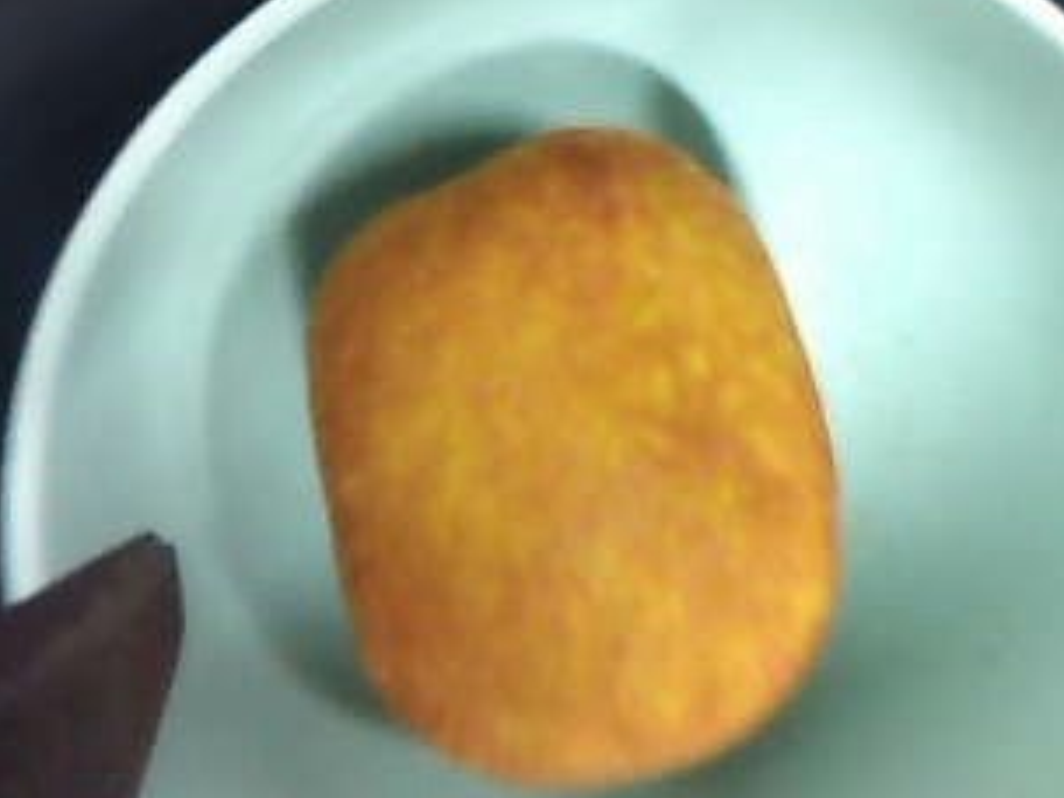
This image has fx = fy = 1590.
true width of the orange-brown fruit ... 5.4 centimeters
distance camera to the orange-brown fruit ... 16.1 centimeters
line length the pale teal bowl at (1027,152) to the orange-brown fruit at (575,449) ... 6.0 centimeters
